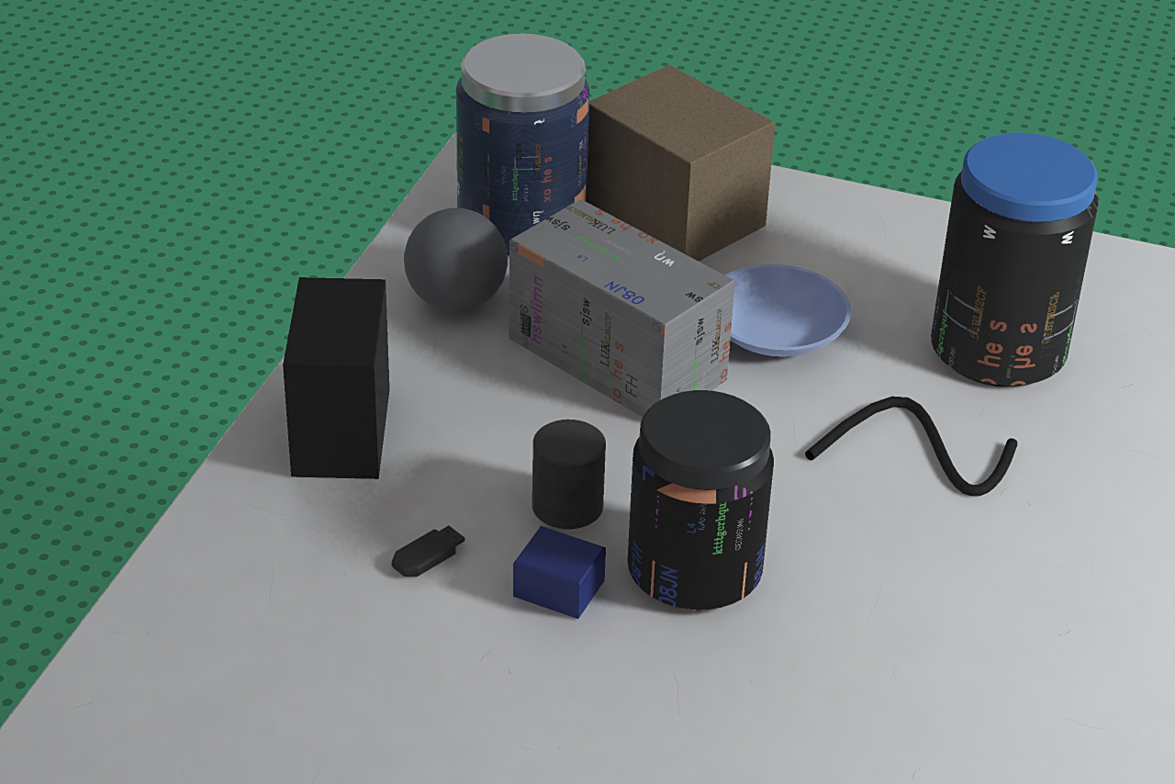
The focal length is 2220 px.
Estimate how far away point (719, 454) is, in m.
1.167
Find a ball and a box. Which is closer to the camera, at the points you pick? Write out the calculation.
Ball: pixel (455, 259), depth ~ 138.9 cm
Box: pixel (337, 377), depth ~ 125.5 cm
Depths: 125.5 < 138.9
Closer to the camera: box
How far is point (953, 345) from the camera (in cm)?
138.2
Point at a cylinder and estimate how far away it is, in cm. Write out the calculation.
Position in the image: (568, 474)
Opposite edges: (569, 420), (569, 529)
Size in pixels = 529 - 420 = 109 px
True size ~ 6.3 cm
Distance from the camera = focal length * true size / size in pixels = 2220 * 6.3 / 109 = 128.3 cm
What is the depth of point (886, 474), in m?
1.318
